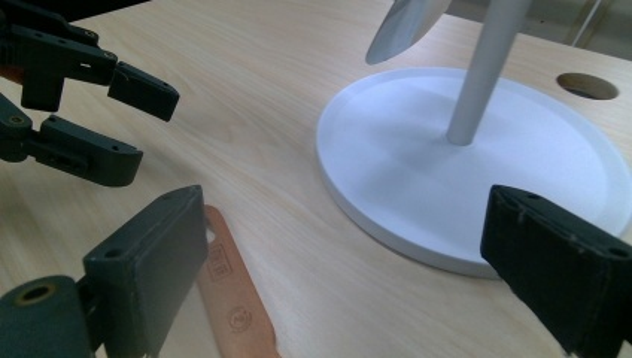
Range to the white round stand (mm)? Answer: Its depth is about 221 mm.
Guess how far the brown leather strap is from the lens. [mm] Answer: I'd estimate 151 mm.
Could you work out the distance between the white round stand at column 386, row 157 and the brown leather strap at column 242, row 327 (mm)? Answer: Straight line: 137 mm.
